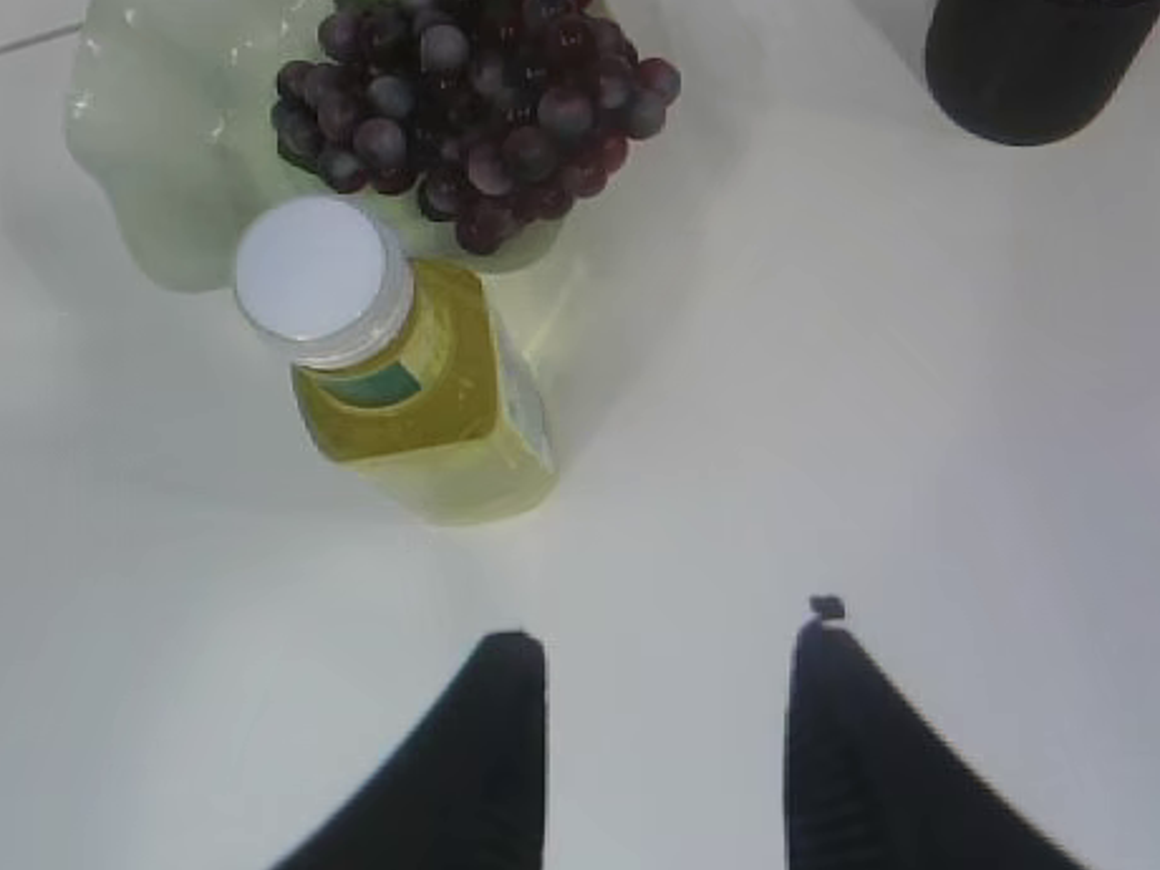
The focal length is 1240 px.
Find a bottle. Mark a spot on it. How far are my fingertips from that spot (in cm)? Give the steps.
Where the fingertips would meet: pixel (671, 758), depth ~ 12.0 cm
Bottle: pixel (414, 392), depth ~ 34.9 cm
Ahead = object depth - fingertip depth = 34.9 - 12.0 = 22.9 cm
Right of the fingertips ~ -6.7 cm
Down from the fingertips ~ -3.5 cm
Total distance = sqrt(ahead**2 + right**2 + down**2) = sqrt(22.9**2 + (-6.7)**2 + (-3.5)**2) = 24.1 cm
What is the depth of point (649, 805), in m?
0.452
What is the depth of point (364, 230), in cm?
30.0
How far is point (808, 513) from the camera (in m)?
0.476
